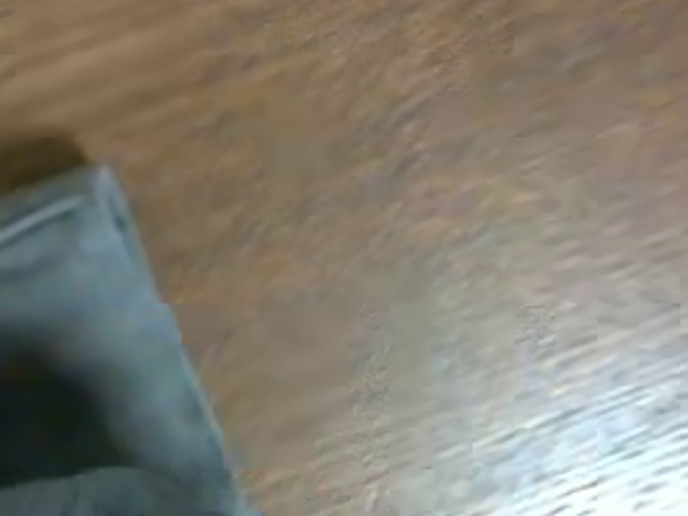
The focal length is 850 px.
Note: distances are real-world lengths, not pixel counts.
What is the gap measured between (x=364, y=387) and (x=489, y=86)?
5.6 cm

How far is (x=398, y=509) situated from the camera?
15.3 cm

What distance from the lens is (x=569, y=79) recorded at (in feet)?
0.506

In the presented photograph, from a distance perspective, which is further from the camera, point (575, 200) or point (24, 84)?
point (575, 200)

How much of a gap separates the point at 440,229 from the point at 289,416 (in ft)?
0.136

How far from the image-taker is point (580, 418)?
0.519 feet

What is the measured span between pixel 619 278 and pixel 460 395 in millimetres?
34

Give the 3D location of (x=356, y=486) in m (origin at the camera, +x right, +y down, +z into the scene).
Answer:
(0.002, 0.040, 0.151)

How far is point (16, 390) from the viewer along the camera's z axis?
135 mm

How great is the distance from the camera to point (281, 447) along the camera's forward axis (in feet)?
0.486

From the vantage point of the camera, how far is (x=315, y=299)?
0.485 ft

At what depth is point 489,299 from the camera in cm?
15.4

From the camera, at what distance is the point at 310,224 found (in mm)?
147

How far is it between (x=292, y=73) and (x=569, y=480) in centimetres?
8.7

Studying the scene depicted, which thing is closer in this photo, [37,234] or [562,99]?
[37,234]

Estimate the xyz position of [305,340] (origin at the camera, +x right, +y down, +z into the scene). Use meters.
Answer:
(-0.007, 0.014, 0.148)

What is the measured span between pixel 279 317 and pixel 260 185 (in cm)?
2.3

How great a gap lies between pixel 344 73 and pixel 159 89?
0.103 feet

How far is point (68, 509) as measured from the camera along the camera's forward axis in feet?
0.436

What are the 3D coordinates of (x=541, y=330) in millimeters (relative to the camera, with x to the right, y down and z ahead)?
(33, 13, 156)
